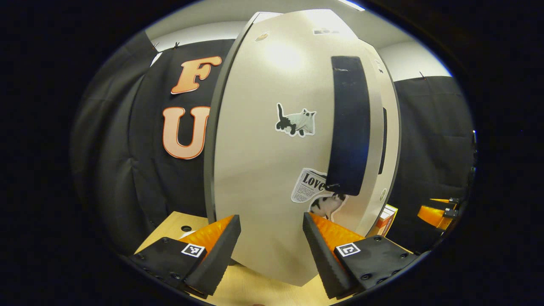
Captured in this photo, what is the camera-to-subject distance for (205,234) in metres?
0.090

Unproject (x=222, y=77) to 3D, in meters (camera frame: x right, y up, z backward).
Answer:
(-0.100, 0.181, -0.226)

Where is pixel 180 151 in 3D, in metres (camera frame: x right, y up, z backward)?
(-0.520, 0.023, -0.657)

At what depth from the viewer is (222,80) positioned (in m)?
0.226

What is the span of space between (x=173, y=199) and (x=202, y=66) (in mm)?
1024

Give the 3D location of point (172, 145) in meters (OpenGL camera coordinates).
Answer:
(-0.578, 0.063, -0.644)

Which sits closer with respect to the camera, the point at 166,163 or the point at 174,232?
the point at 174,232

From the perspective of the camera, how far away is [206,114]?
25.68 inches

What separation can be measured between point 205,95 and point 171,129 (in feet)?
0.986

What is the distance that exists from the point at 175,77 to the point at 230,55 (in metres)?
0.729

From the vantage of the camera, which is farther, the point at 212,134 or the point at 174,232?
the point at 174,232

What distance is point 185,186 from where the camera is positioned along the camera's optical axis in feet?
2.285

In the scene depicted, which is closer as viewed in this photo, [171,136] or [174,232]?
[174,232]

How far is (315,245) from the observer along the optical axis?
86 mm

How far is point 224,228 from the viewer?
4.29 inches

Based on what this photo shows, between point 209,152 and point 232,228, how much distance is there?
0.560ft

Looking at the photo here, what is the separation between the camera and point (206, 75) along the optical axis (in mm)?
632

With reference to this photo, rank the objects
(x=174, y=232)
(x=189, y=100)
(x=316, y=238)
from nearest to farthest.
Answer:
(x=316, y=238), (x=174, y=232), (x=189, y=100)

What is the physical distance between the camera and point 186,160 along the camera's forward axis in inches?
26.63

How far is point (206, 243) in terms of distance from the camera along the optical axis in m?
0.077

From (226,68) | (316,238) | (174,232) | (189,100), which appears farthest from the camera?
(189,100)

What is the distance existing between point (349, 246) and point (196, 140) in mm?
779

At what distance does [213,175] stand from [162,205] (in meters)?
0.889
